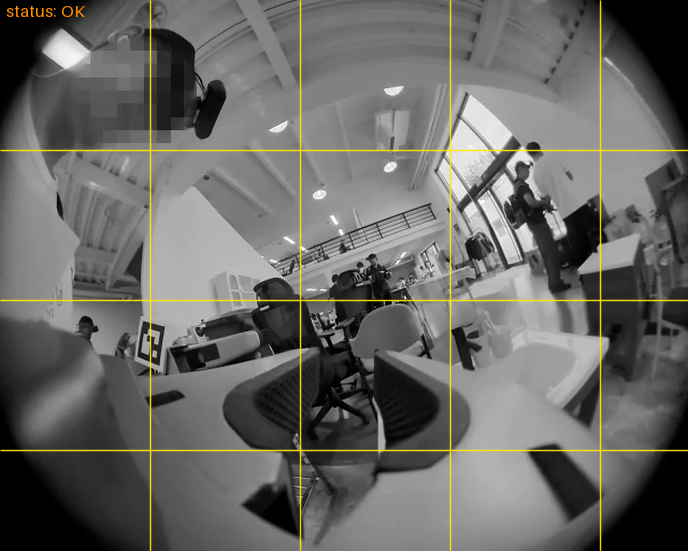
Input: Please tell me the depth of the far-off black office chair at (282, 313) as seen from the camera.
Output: ~0.93 m.
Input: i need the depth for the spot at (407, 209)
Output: ~6.64 m.
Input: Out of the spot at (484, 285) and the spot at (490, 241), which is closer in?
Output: The spot at (484, 285).
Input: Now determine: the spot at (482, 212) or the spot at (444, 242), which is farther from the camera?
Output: The spot at (444, 242).
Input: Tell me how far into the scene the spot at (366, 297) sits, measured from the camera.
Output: ~1.67 m.
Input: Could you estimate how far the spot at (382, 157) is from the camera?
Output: ~5.74 m.
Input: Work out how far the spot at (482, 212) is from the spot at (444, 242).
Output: ~2.54 m.
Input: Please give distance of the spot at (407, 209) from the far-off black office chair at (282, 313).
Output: ~7.18 m.
